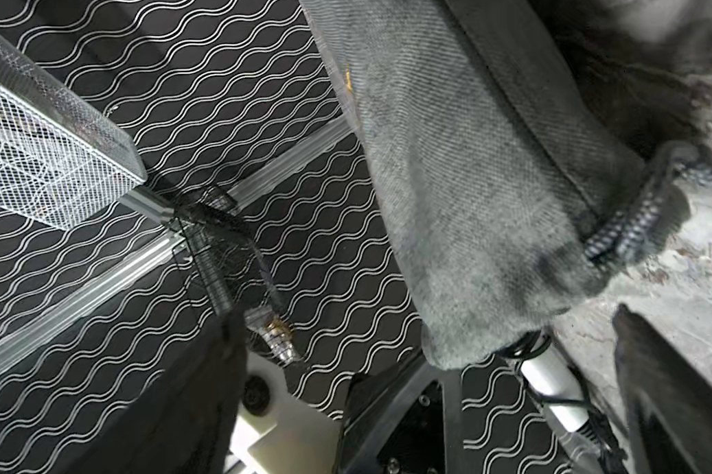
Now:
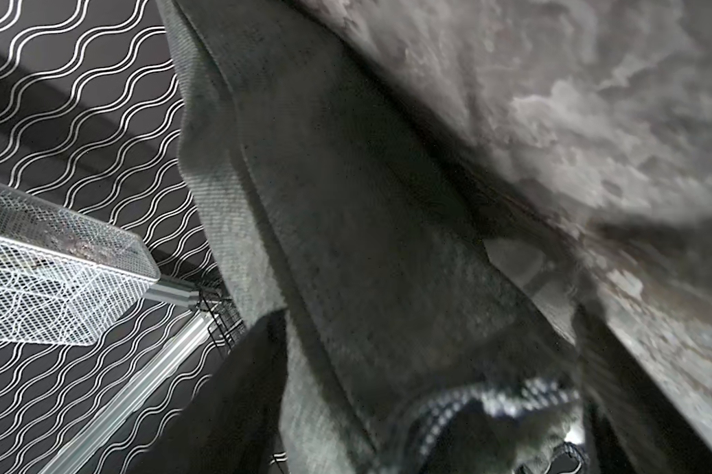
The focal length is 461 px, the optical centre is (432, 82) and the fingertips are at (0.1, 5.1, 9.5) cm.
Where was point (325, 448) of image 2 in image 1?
[529, 210]
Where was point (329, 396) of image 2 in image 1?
[543, 166]
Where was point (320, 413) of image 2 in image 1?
[533, 181]
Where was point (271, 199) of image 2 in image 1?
[459, 9]
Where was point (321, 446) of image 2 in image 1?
[526, 209]
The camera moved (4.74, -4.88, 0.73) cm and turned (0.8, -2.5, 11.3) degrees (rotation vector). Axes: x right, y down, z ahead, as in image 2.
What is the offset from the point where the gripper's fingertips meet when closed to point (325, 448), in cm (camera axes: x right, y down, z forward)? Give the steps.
Match in image 1: (529, 210)
Lens distortion: small
With the camera's turn undone = (529, 210) rotated by (-0.8, 2.5, -11.3) degrees = (575, 195)
Parallax in y = 195 - 448 = -253 px
Pixels from centre = 195 - 82 = 113 px
Depth = (focal length * move down - pixels from centre * move ahead) / parallax = (461 * (-4.88) - 113 * 0.73) / (-253) = (-2249.68 - 82.49) / (-253) = -2332.17 / (-253) = 9.2 cm
Right of the camera ~ -2.1 cm
Down from the camera ~ 6.9 cm
From the fingertips = (right, down, depth) - fingertips = (-2.1, 6.9, 9.2) - (0.1, 5.1, 9.5) = (-2.2, 1.8, -0.3) cm
Between the fingers? maybe
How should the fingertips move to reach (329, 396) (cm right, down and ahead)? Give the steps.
Match in image 1: (543, 166)
Lens distortion: small
With the camera's turn undone = (543, 166) rotated by (-0.8, 2.5, -11.3) degrees = (580, 148)
Parallax in x = 580 - 329 = 251 px
Pixels from centre = 580 - 432 = 148 px
Depth = (focal length * move right - pixels from centre * move ahead) / parallax = (461 * 4.74 - 148 * 0.73) / 251 = (2185.14 - 108.04) / 251 = 2077.1 / 251 = 8.3 cm
Right of the camera ~ -1.8 cm
Down from the camera ~ 5.3 cm
From the fingertips = (right, down, depth) - fingertips = (-1.8, 5.3, 8.3) - (0.1, 5.1, 9.5) = (-1.9, 0.2, -1.2) cm
Between the fingers? yes
